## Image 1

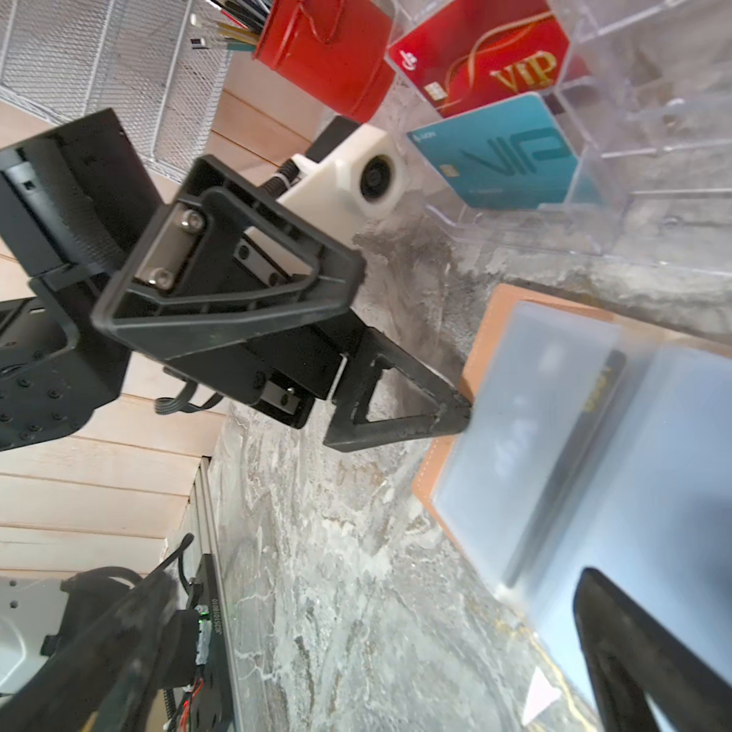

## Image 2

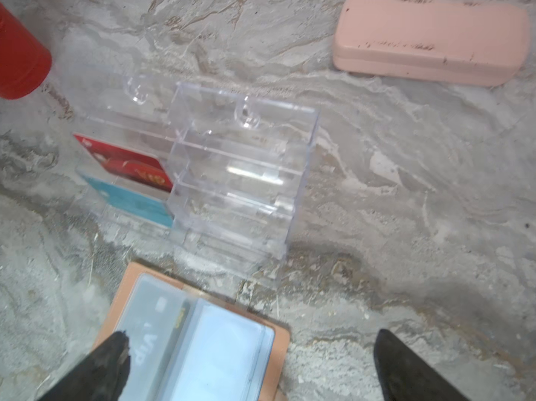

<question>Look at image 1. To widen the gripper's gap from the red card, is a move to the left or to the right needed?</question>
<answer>left</answer>
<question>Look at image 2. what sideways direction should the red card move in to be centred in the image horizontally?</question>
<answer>right</answer>
